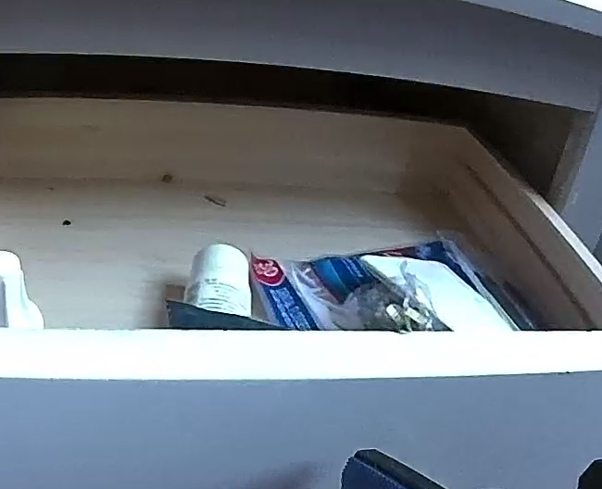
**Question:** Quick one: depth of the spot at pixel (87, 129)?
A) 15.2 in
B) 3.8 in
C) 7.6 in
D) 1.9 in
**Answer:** A

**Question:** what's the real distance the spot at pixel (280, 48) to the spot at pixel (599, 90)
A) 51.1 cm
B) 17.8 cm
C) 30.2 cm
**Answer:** B

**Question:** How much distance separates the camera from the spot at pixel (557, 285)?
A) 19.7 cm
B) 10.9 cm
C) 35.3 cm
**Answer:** C

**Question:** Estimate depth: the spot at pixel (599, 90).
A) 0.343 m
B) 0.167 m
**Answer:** A

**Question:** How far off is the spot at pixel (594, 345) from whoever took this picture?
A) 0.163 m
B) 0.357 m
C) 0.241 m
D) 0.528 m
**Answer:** A

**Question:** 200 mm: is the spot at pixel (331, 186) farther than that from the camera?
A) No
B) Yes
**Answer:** B

